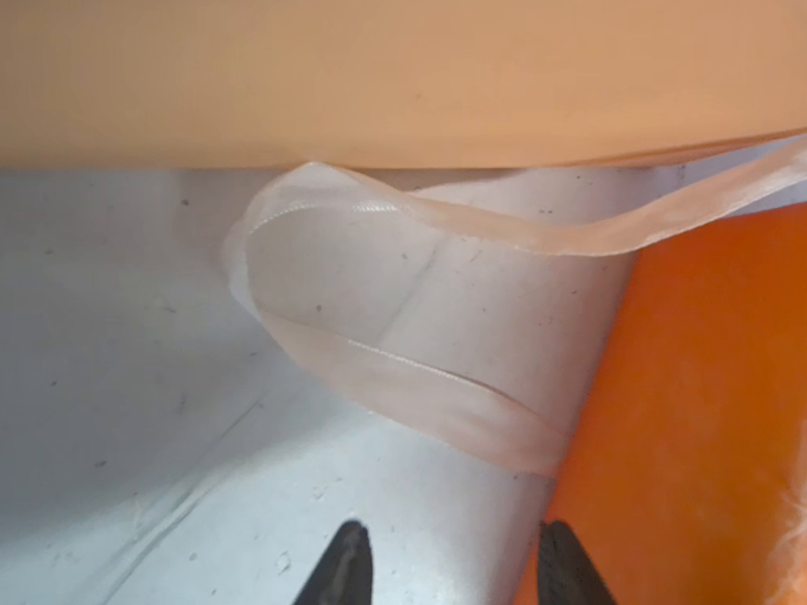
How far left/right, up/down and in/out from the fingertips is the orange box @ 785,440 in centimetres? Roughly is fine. 7 cm to the right; 1 cm up; 2 cm forward
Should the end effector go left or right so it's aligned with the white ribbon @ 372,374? left
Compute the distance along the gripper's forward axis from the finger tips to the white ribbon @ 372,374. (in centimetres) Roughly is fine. approx. 6 cm
